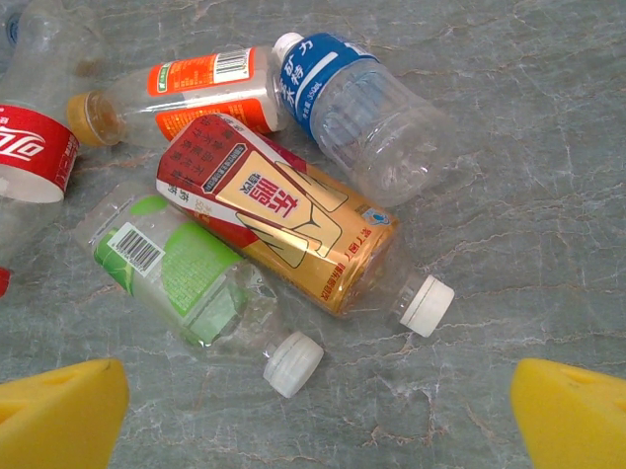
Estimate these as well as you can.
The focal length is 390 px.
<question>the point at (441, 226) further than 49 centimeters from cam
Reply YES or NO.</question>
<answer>NO</answer>
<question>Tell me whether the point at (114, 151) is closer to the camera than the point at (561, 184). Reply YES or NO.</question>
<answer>NO</answer>
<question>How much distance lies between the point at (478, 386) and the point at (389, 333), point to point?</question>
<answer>5.8 centimeters</answer>
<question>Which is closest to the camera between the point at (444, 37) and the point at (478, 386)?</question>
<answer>It's the point at (478, 386).</answer>
